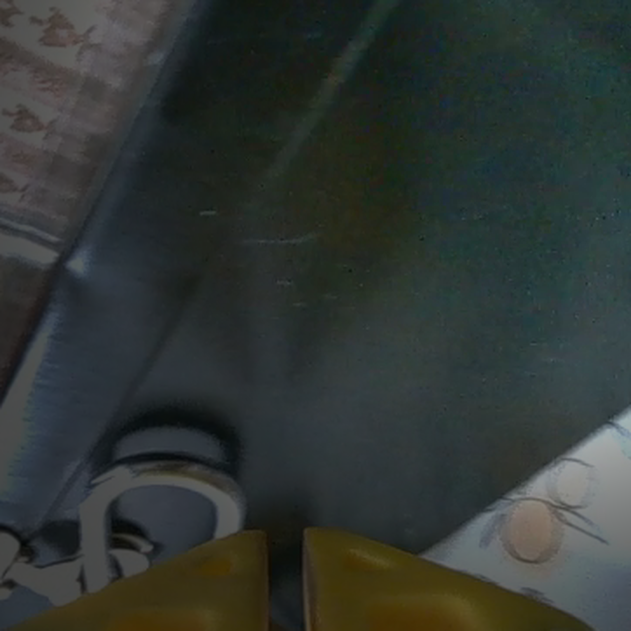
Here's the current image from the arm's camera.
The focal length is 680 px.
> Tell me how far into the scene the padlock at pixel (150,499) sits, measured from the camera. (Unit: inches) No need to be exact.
4 inches.
